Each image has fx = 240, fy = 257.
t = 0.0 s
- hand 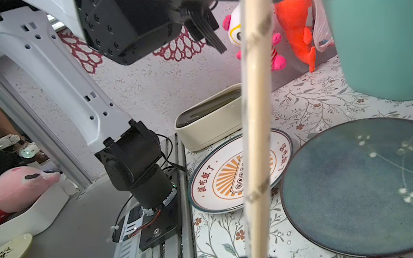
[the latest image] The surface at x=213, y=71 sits 29.0 inches from the camera.
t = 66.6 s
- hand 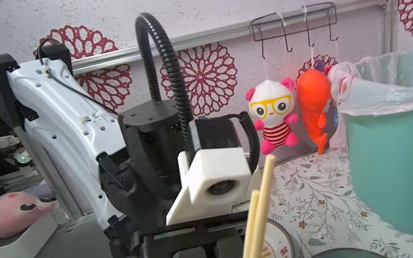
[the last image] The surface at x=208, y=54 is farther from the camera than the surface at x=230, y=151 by 21.1 inches.
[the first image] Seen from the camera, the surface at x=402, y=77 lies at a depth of 13.3 inches.
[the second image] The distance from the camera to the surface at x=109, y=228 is 13.7 inches.
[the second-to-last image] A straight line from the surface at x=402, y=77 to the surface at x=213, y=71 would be 19.6 inches long.
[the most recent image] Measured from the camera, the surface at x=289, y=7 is 25.5 inches away.
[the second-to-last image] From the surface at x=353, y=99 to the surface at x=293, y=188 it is 10.3 inches.
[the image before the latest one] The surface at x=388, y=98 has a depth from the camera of 14.9 inches.
